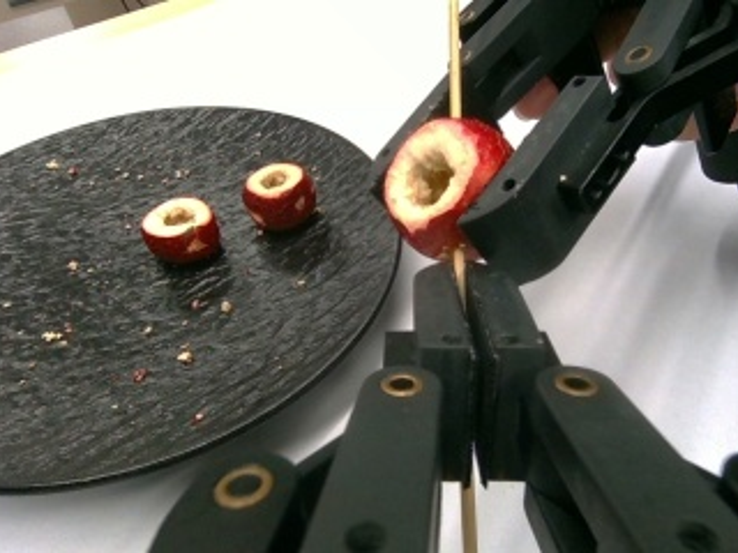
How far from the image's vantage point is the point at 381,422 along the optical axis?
0.061 m

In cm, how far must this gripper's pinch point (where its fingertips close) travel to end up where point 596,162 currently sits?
4.4

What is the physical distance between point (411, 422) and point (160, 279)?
0.585 feet

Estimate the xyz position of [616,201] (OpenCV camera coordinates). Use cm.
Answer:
(13.1, -3.9, 25.3)

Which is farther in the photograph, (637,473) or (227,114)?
(227,114)

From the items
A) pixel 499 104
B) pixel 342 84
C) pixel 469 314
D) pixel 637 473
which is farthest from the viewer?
pixel 342 84

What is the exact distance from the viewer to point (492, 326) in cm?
7.8

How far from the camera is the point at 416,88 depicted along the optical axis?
1.129 ft

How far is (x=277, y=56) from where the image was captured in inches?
15.11

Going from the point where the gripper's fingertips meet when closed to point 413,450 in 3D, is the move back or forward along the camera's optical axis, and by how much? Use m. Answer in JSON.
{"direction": "back", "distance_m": 0.056}

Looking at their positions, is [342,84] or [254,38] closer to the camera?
[342,84]

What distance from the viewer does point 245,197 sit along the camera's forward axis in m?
0.223

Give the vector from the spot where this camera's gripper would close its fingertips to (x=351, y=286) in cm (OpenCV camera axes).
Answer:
(-2.5, -0.3, 8.4)

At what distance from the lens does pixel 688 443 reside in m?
0.163

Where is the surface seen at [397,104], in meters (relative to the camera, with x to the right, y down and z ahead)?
(0.020, -0.114, 0.330)

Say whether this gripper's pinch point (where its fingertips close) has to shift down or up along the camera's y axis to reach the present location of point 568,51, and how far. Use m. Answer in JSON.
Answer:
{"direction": "up", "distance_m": 0.078}

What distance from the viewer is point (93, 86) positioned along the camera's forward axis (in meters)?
0.353

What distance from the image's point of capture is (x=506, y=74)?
149mm

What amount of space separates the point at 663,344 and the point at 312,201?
160 mm

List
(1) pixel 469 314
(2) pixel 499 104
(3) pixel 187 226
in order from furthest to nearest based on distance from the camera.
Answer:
(3) pixel 187 226 → (2) pixel 499 104 → (1) pixel 469 314

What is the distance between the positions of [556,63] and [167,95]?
276 mm

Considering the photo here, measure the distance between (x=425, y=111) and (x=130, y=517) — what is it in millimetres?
150

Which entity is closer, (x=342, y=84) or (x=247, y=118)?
(x=247, y=118)

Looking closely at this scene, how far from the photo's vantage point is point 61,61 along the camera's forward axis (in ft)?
1.254

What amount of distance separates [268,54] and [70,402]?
302mm

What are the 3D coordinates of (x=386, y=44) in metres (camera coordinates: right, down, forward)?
(0.014, -0.183, 0.394)
